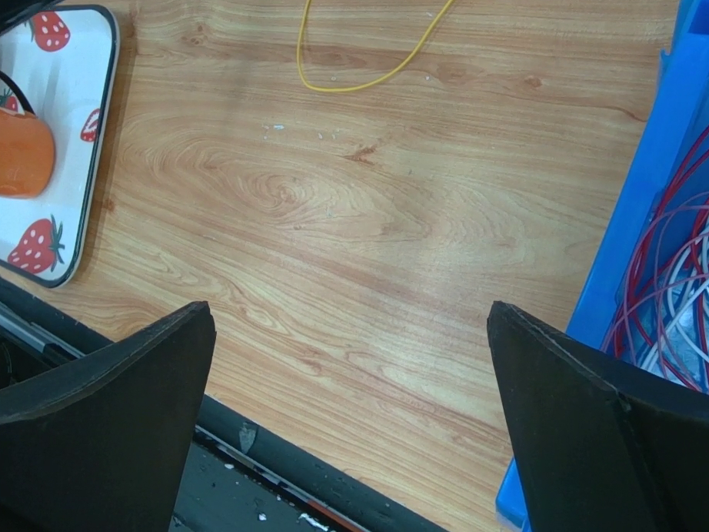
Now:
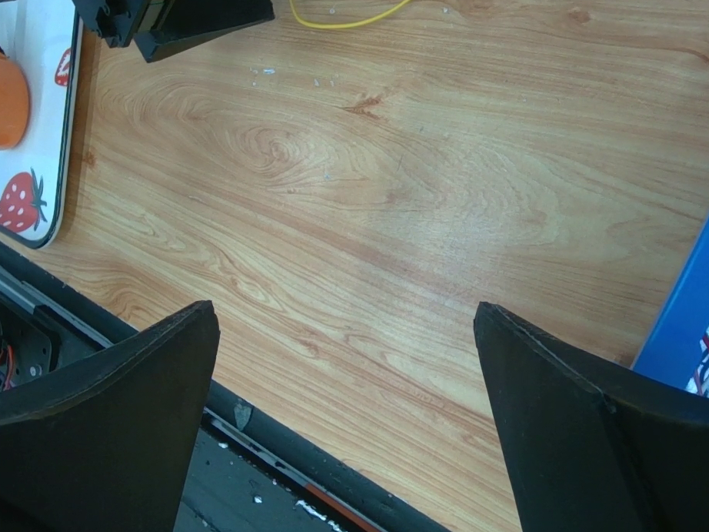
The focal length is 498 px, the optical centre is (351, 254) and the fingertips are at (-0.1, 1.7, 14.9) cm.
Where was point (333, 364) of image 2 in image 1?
[334, 379]
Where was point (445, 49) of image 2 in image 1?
[428, 108]
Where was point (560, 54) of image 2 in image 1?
[520, 111]
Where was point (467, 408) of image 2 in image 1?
[455, 411]
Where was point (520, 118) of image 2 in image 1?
[490, 161]
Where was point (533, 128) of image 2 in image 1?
[501, 169]
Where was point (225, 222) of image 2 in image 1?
[236, 257]
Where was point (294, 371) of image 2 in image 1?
[298, 389]
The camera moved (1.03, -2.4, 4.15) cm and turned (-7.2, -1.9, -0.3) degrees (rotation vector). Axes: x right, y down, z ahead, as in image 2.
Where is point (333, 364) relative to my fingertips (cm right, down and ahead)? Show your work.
Same point in image 1: (334, 379)
Lens distortion: small
Without the rotation = (334, 379) rotated by (7.2, 1.9, 0.3) degrees = (350, 314)
Disparity in y = 314 - 364 = -50 px
Pixels from centre = 314 - 254 = 60 px
Depth = (focal length * move down - pixels from centre * move ahead) / disparity = (498 * (-2.4) - 60 * 4.15) / (-50) = (-1195.2 - 249) / (-50) = -1444.2 / (-50) = 28.9 cm
Right of the camera = (x - centre x) * depth / focal length = (333 - 351) * 28.9 / 498 = -1.0 cm
Down from the camera = (y - centre y) * depth / focal length = (364 - 254) * 28.9 / 498 = 6.4 cm
Offset = (right, down, depth) - fingertips = (-1.0, 6.4, 28.9) - (-0.1, 1.7, 14.9) = (-0.9, 4.7, 14.0) cm
Is that point where the fingertips would close? no
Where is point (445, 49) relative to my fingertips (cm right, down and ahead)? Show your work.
Same point in image 1: (428, 108)
Lens distortion: small, but the parallax is too slight for a reliable depth
Depth by eye ~ 24.9 cm
Right of the camera = (x - centre x) * depth / focal length = (445 - 351) * 24.9 / 498 = 4.7 cm
Down from the camera = (y - centre y) * depth / focal length = (49 - 254) * 24.9 / 498 = -10.2 cm
Offset = (right, down, depth) - fingertips = (4.7, -10.2, 24.9) - (-0.1, 1.7, 14.9) = (4.8, -11.9, 10.0) cm
Is that point where the fingertips would close? no
